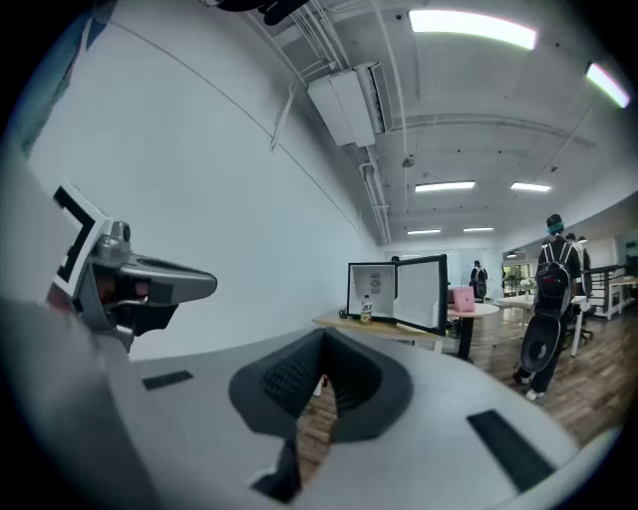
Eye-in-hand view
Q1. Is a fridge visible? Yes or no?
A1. no

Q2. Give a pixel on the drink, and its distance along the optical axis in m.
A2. [366, 309], 1.06 m

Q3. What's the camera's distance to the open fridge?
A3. open fridge not visible

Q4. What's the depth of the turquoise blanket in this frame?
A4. not in view

